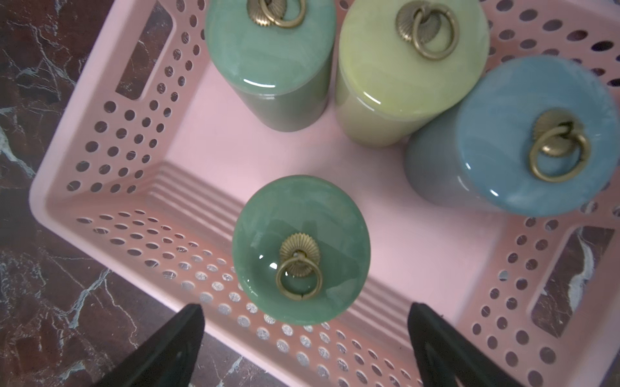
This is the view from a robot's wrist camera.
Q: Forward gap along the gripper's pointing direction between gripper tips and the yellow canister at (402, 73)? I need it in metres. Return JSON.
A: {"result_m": 0.064}
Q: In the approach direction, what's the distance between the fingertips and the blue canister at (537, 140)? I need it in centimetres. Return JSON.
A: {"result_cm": 4.0}
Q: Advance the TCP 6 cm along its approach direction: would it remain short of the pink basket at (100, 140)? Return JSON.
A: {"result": true}
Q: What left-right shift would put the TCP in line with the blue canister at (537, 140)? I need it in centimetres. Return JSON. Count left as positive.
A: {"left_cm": -10.9}
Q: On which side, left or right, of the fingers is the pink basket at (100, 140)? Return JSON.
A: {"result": "left"}
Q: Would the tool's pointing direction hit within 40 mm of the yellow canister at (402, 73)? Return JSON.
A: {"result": false}
